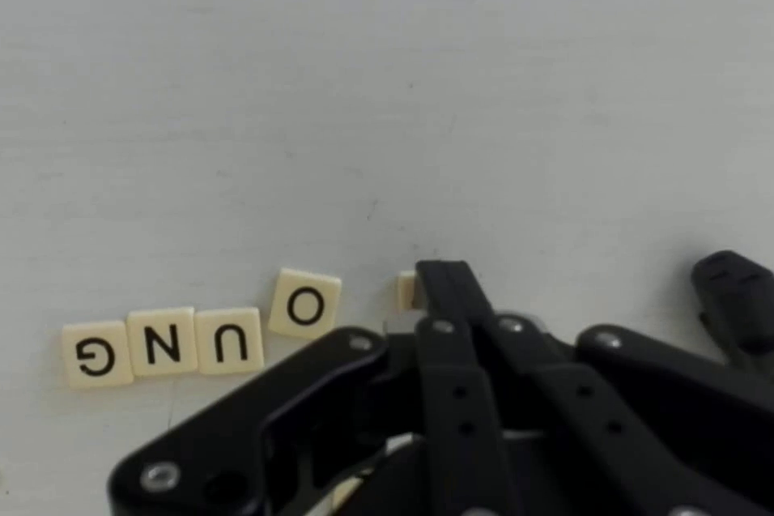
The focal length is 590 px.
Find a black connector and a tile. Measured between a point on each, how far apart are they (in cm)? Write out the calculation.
Black connector: at (747, 320), depth ≈ 16.3 cm
Tile: at (96, 355), depth ≈ 17.2 cm
Offset in the image plane ≈ 18.2 cm
Depth offset = 17.2 - 16.3 = 0.9 cm
Distance = √(offset in the image plane² + depth offset²) = √(18.2² + 0.9²) = 18.2 cm
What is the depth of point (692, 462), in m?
0.106
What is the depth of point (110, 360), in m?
0.172
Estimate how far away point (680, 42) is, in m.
0.169
